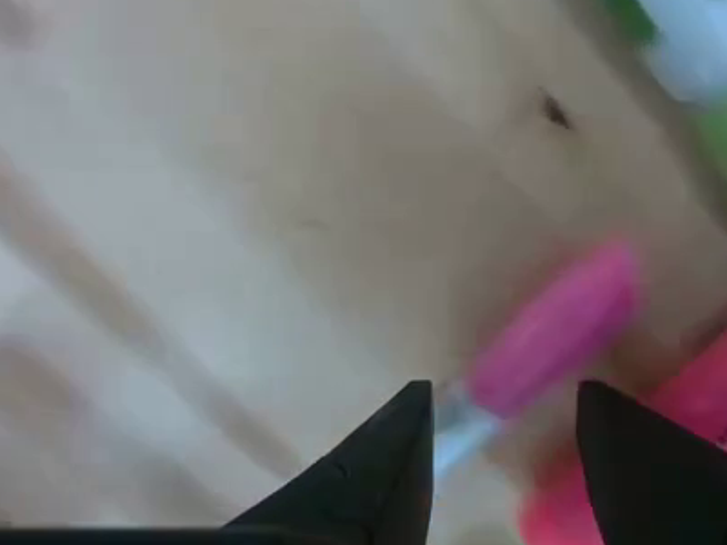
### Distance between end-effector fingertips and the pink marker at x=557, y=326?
0.017 m

